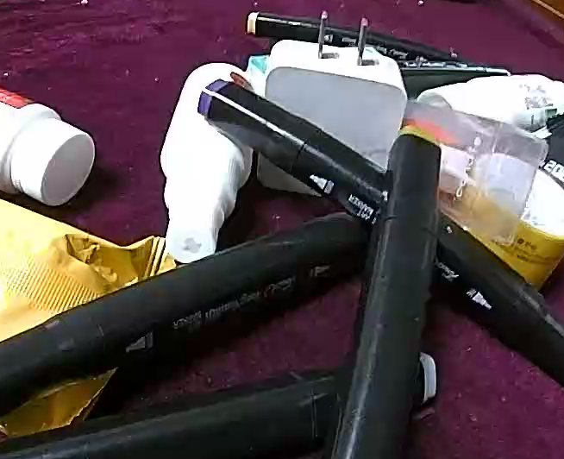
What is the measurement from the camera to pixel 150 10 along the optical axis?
332mm

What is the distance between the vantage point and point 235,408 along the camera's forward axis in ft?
0.349

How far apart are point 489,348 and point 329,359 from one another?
0.166 feet

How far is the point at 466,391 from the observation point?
5.25 inches

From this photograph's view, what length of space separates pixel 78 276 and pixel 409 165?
0.089 metres

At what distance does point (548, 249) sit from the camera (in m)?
0.144

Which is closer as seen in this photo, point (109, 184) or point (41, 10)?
point (109, 184)

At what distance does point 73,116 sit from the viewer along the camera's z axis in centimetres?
21.9

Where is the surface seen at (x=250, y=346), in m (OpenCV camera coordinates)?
(-0.008, 0.030, 0.136)

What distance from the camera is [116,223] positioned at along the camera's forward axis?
168 mm

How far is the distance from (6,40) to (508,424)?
1.118 feet

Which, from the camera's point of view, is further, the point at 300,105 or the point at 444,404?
the point at 300,105

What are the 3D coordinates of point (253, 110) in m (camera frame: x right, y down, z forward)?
(-0.007, -0.036, 0.155)

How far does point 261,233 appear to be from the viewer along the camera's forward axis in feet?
0.556

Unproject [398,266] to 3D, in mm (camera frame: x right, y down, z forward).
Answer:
(27, 7, 120)

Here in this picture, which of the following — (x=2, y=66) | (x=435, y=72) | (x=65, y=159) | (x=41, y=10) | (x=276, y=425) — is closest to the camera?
(x=276, y=425)

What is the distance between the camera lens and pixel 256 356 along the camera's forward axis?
134mm

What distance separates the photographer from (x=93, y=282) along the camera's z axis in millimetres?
124

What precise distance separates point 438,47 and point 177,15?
167mm

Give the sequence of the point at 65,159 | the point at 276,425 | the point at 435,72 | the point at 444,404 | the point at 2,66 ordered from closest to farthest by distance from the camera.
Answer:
the point at 276,425
the point at 444,404
the point at 65,159
the point at 435,72
the point at 2,66

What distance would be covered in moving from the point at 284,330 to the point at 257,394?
33 mm

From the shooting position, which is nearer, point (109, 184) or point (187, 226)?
point (187, 226)

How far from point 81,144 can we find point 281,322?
0.297 feet
